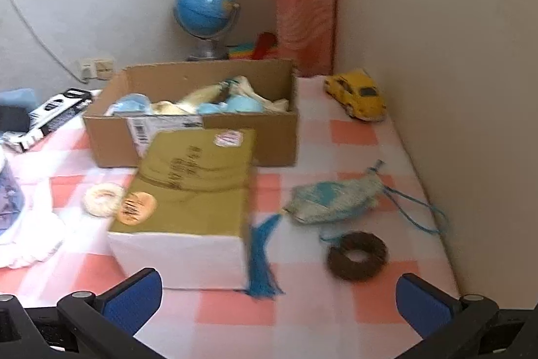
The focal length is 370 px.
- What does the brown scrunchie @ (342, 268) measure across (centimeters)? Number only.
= 4.5
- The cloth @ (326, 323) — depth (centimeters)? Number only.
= 23.5
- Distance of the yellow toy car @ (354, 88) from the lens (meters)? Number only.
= 0.444
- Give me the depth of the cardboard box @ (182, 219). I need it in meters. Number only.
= 0.232
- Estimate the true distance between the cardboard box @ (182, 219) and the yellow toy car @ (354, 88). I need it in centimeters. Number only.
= 30.1
